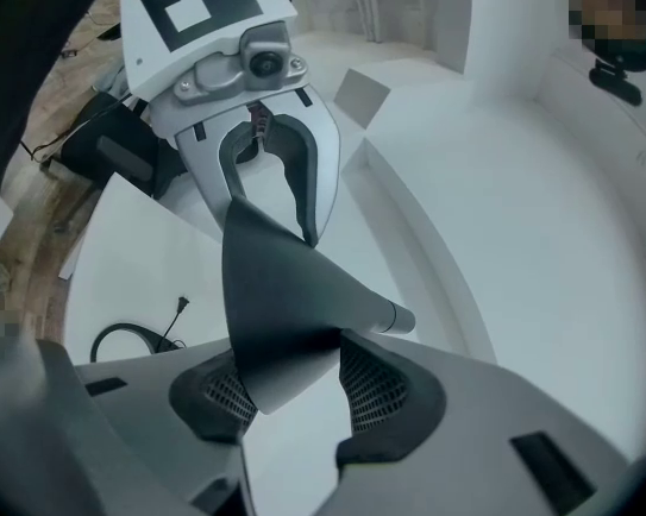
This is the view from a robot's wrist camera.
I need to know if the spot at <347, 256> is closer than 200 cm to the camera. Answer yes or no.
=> Yes.
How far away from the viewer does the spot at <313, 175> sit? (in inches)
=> 4.6 in.
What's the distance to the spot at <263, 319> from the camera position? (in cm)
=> 8.2 cm.
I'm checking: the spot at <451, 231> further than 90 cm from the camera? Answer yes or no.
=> No.
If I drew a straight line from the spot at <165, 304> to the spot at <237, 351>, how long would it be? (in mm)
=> 416 mm.
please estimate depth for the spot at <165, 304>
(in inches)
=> 12.9 in.
